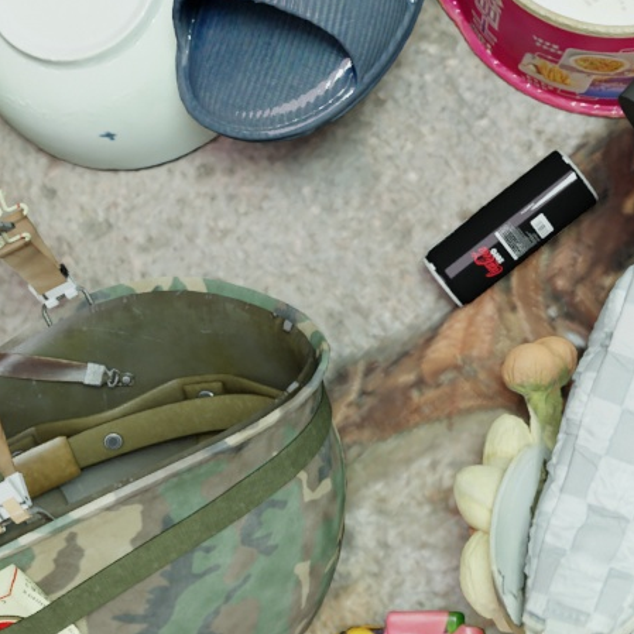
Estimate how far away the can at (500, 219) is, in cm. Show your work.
Endpoints: (439, 285), (582, 173)
Real size ~ 8.3 cm
Size in the image = sqrt((582 - 439)**2 + (285 - 173)**2) = 182 px
Focal length ~ 1300 px
Distance = focal length * real size / size in the image = 1300 * 8.3 / 182 = 59.3 cm
